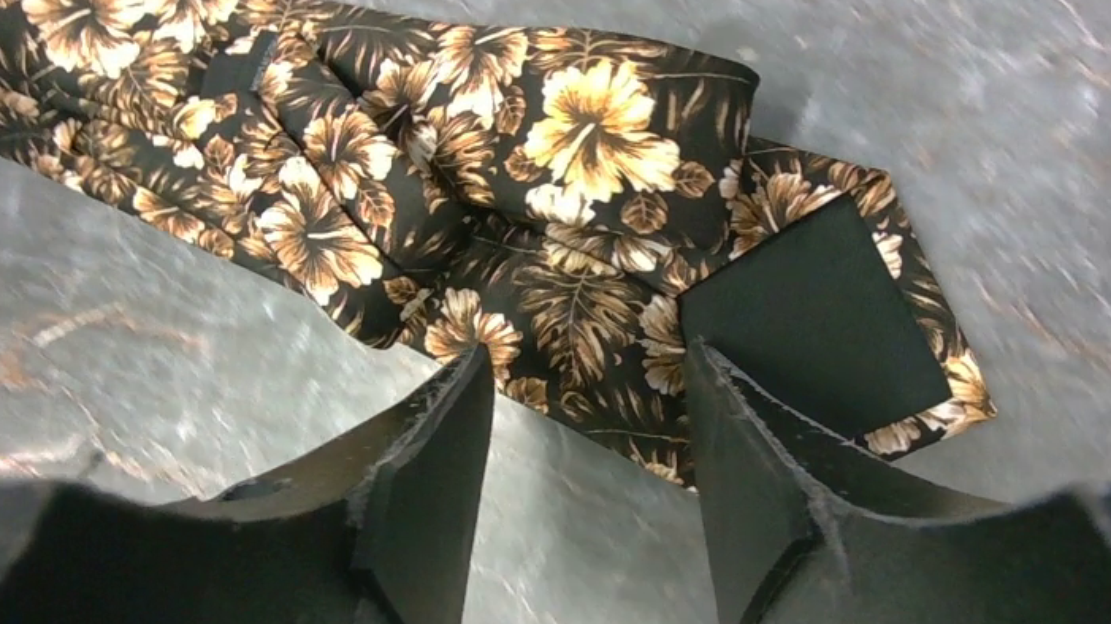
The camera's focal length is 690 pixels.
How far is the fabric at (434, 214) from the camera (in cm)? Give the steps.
Real span ≈ 7.5 cm
Opposite edges: (375, 346), (519, 27)
Apparent span = √((519 − 375)² + (346 − 27)²) = 350 px
Depth = focal length × real span / apparent span = 690 × 7.5 / 350 = 14.8 cm
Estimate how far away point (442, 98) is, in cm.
14.3
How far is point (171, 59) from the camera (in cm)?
17.2
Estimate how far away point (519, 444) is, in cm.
16.4
